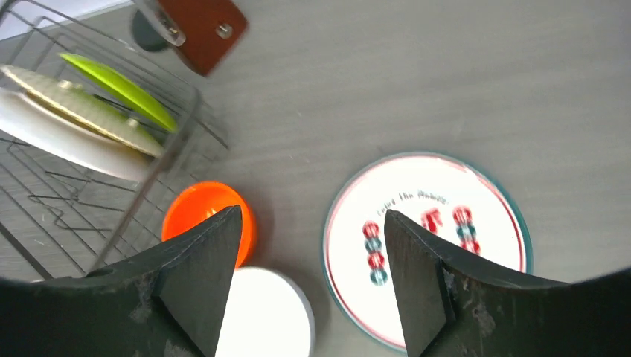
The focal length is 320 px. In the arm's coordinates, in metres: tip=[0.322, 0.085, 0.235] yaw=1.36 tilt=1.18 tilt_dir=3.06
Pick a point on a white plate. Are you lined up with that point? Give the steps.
White plate: at (29, 123)
Going straight down, the gripper lands at: (374, 248)
Gap right in the image ≈ -0.295 m
Gap up in the image ≈ 0.107 m
Image right, in the arm's axes = (cos(yaw), sin(yaw)) = (cos(1.36), sin(1.36)) = (0.209, 0.978)
Image up, in the arm's axes = (-sin(yaw), cos(yaw)) = (-0.978, 0.209)
Move = gap right × image right + gap up × image up = -0.295 × (0.209, 0.978) + 0.107 × (-0.978, 0.209) = (-0.166, -0.266) m
Target = tip + move = (0.322, 0.085) + (-0.166, -0.266) = (0.156, -0.181) m
Length of the move = √((-0.166)² + (-0.266)²) = 0.314 m
Lined up (within 0.02 m)? 0.314 ≥ 0.02, so no
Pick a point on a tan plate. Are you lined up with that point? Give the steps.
Tan plate: at (93, 113)
Going straight down, the gripper lands at: (374, 248)
Gap right in the image ≈ -0.271 m
Gap up in the image ≈ 0.133 m
Image right, in the arm's axes = (cos(yaw), sin(yaw)) = (cos(1.36), sin(1.36)) = (0.209, 0.978)
Image up, in the arm's axes = (-sin(yaw), cos(yaw)) = (-0.978, 0.209)
Move = gap right × image right + gap up × image up = -0.271 × (0.209, 0.978) + 0.133 × (-0.978, 0.209) = (-0.187, -0.237) m
Target = tip + move = (0.322, 0.085) + (-0.187, -0.237) = (0.135, -0.152) m
Length of the move = √((-0.187)² + (-0.237)²) = 0.302 m
Lined up (within 0.02 m)? 0.302 ≥ 0.02, so no
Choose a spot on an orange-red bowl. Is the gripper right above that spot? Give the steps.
Orange-red bowl: at (207, 197)
Going straight down, the gripper lands at: (374, 248)
Gap right in the image ≈ -0.184 m
Gap up in the image ≈ 0.057 m
Image right, in the arm's axes = (cos(yaw), sin(yaw)) = (cos(1.36), sin(1.36)) = (0.209, 0.978)
Image up, in the arm's axes = (-sin(yaw), cos(yaw)) = (-0.978, 0.209)
Move = gap right × image right + gap up × image up = -0.184 × (0.209, 0.978) + 0.057 × (-0.978, 0.209) = (-0.094, -0.168) m
Target = tip + move = (0.322, 0.085) + (-0.094, -0.168) = (0.228, -0.083) m
Length of the move = √((-0.094)² + (-0.168)²) = 0.193 m
Lined up (within 0.02 m)? 0.193 ≥ 0.02, so no
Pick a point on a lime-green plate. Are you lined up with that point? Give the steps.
Lime-green plate: at (103, 76)
Going straight down, the gripper lands at: (374, 248)
Gap right in the image ≈ -0.258 m
Gap up in the image ≈ 0.172 m
Image right, in the arm's axes = (cos(yaw), sin(yaw)) = (cos(1.36), sin(1.36)) = (0.209, 0.978)
Image up, in the arm's axes = (-sin(yaw), cos(yaw)) = (-0.978, 0.209)
Move = gap right × image right + gap up × image up = -0.258 × (0.209, 0.978) + 0.172 × (-0.978, 0.209) = (-0.222, -0.216) m
Target = tip + move = (0.322, 0.085) + (-0.222, -0.216) = (0.100, -0.131) m
Length of the move = √((-0.222)² + (-0.216)²) = 0.310 m
Lined up (within 0.02 m)? 0.310 ≥ 0.02, so no
